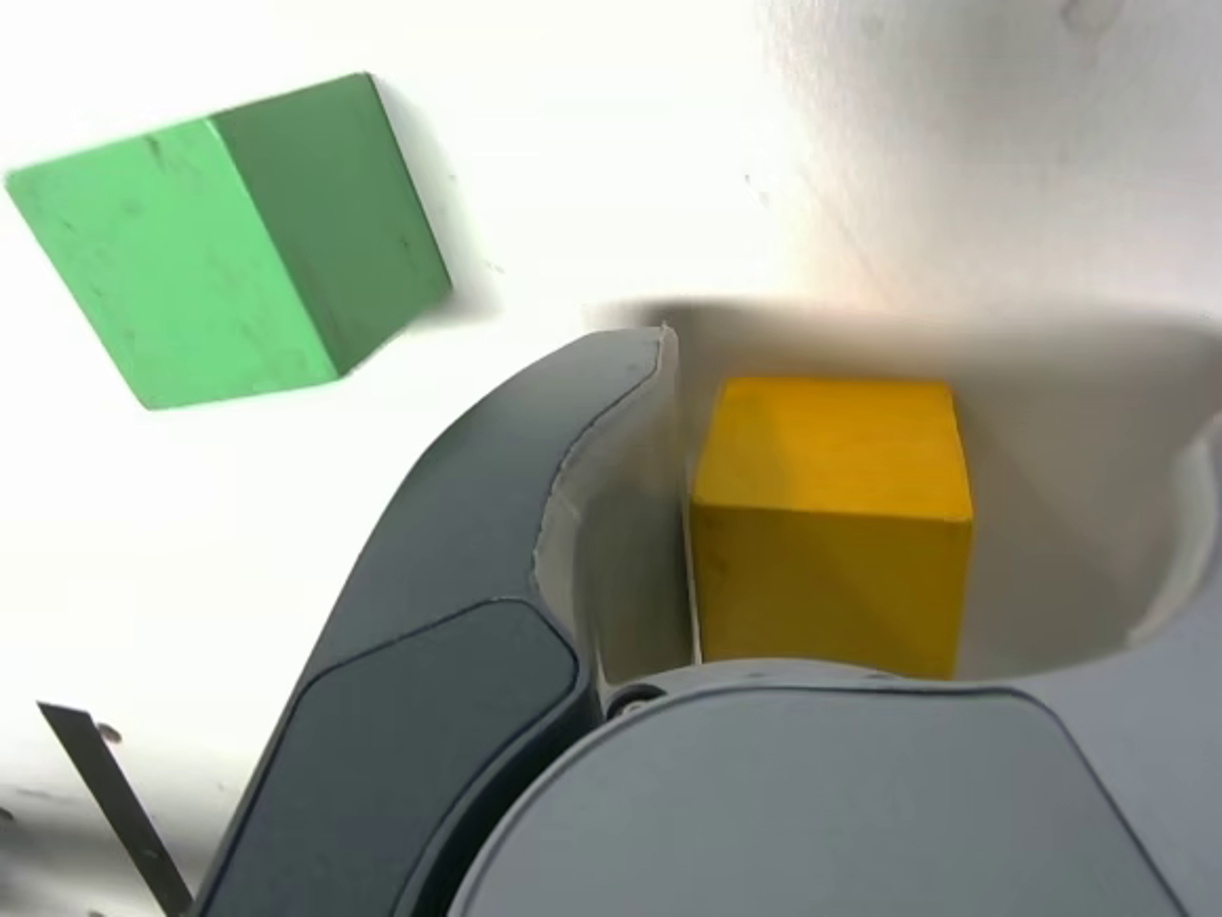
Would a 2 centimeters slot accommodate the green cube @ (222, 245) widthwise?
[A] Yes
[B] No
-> [B] No
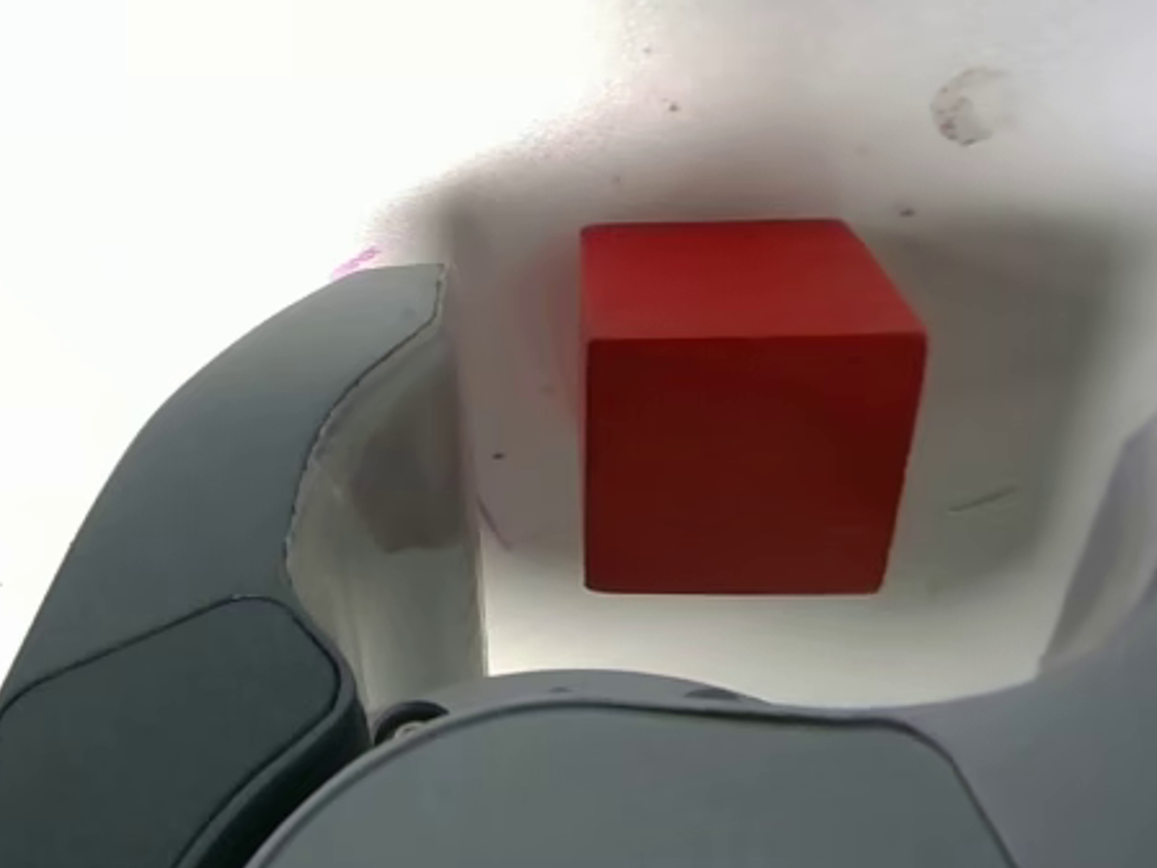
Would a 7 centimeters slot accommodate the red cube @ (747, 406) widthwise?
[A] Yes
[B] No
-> [A] Yes
